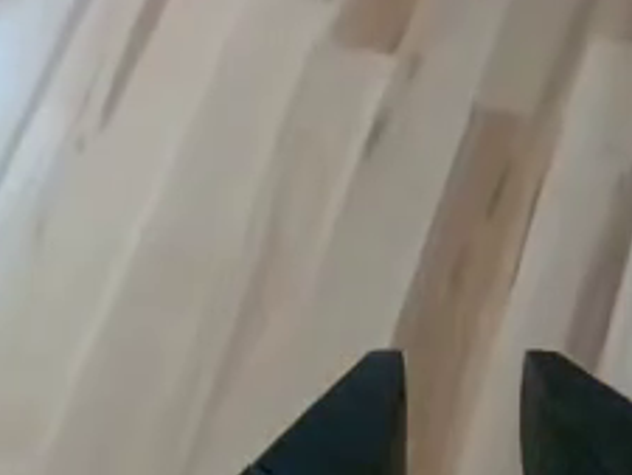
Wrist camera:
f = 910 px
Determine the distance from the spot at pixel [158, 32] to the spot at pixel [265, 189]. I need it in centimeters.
About 11.6 centimeters
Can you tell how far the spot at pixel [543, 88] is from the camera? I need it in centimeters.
About 42.1 centimeters
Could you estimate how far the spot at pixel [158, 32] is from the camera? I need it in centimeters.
About 49.0 centimeters
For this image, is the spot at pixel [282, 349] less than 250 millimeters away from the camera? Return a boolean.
False
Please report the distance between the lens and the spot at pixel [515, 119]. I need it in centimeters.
About 41.9 centimeters
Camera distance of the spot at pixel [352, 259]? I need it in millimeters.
About 415 millimeters
